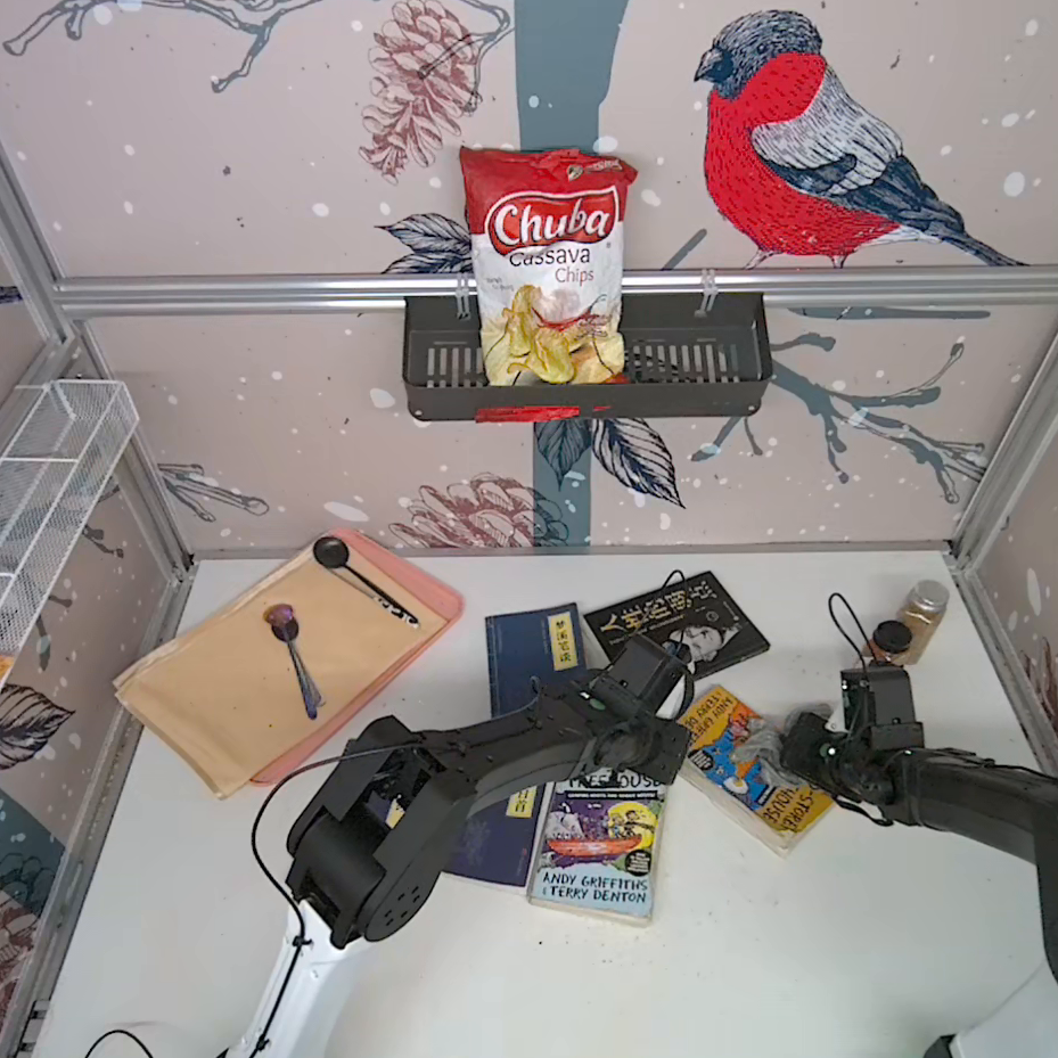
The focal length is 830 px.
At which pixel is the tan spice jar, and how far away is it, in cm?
(921, 608), 103.2 cm
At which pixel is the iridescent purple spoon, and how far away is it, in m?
(281, 617), 1.146 m
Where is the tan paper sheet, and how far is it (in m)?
(223, 697), 1.068 m
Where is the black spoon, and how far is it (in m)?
(331, 552), 1.220 m
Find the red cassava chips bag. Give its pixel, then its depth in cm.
(552, 262), 83.0 cm
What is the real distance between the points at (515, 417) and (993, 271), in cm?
58.9
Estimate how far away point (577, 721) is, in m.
0.709
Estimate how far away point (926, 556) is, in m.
1.251
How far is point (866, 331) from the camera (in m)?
1.041
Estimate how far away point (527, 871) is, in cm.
89.4
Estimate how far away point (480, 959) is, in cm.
86.1
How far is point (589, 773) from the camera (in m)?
0.739
